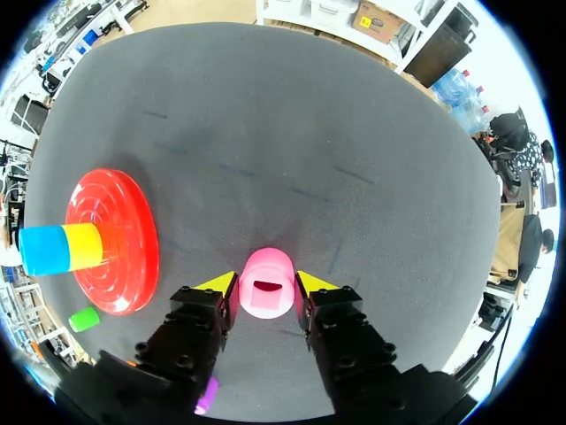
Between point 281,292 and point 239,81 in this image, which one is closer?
point 281,292

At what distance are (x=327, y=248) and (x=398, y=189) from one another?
0.305 ft

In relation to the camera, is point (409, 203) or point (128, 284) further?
point (409, 203)

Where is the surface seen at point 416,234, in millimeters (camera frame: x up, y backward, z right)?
(-28, -152, 150)

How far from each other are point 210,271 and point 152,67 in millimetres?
271

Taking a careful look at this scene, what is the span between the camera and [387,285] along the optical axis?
0.149 m

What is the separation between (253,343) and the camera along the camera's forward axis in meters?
0.147

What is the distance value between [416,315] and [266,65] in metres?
0.337

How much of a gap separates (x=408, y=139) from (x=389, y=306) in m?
0.182

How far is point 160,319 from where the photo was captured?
0.485 feet

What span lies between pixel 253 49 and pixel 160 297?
29.4 centimetres

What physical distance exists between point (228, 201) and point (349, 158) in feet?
0.373

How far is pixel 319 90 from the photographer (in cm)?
15.8

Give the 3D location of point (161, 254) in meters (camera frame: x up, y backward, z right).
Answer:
(-0.045, -0.152, -0.106)

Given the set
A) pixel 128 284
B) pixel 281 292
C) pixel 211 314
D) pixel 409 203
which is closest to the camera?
pixel 211 314

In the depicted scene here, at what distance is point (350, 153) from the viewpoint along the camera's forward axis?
0.511ft

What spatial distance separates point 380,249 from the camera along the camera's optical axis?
0.151 meters

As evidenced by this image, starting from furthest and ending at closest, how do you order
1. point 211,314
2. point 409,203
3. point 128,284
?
point 409,203 → point 128,284 → point 211,314

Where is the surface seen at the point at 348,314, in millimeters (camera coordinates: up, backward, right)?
(-48, -69, 34)

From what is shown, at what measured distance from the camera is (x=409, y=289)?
14.9 centimetres

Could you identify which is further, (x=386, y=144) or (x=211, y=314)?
(x=386, y=144)

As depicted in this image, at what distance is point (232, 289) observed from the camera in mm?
91

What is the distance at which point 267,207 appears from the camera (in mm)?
154
